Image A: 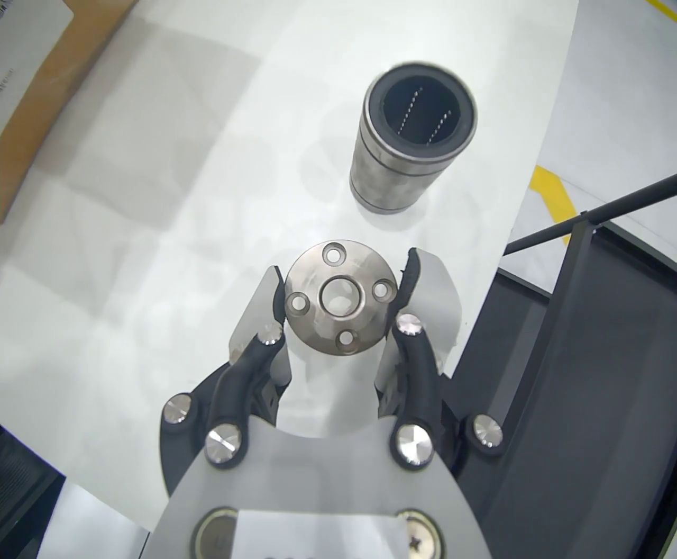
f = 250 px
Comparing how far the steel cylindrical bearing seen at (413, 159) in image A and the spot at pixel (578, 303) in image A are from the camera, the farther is the spot at pixel (578, 303) in image A.
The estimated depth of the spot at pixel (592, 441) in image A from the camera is 350 millimeters.
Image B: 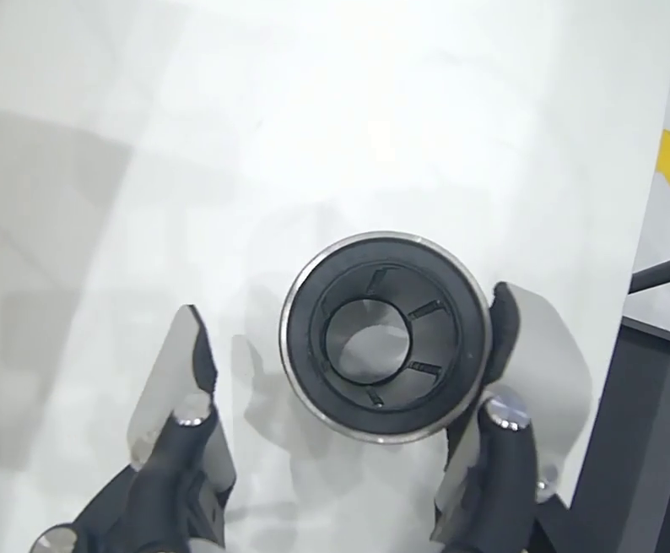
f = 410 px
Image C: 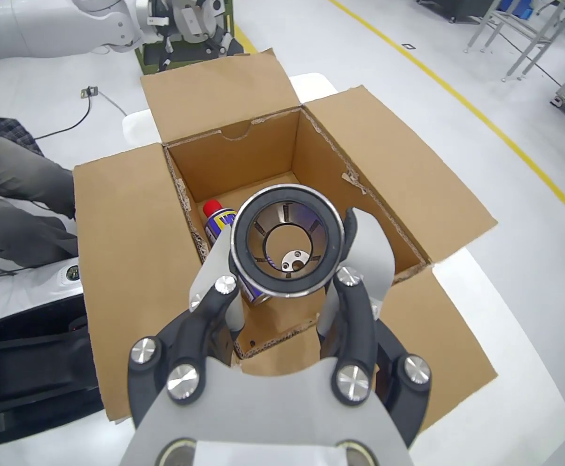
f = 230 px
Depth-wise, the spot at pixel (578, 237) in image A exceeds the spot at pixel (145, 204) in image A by 210 millimeters.
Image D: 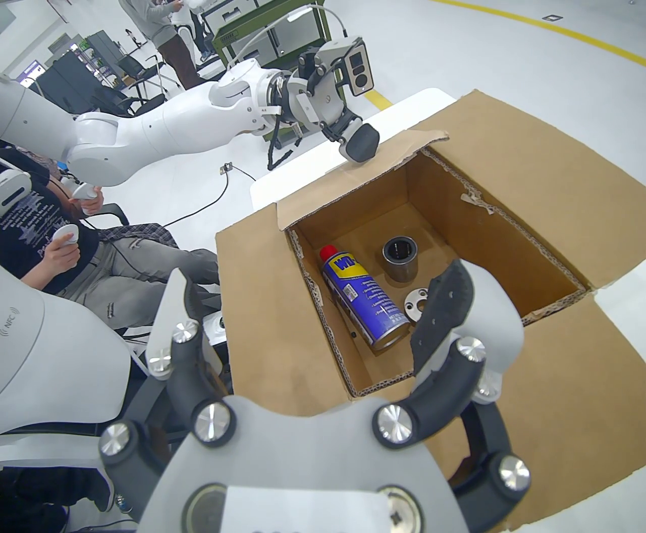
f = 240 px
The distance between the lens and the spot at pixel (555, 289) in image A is 390 millimeters.
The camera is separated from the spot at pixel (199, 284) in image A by 173 millimeters.
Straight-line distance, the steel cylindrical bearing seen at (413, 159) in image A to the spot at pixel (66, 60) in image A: 264 millimeters.
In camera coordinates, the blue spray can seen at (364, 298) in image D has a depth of 356 millimeters.
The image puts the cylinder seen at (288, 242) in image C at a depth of 422 millimeters.
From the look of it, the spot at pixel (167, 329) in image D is 87 millimeters from the camera.
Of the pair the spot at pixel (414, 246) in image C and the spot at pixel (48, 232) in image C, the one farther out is the spot at pixel (48, 232) in image C.
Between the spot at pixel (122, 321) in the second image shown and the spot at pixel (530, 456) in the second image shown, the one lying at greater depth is the spot at pixel (122, 321) in the second image shown.
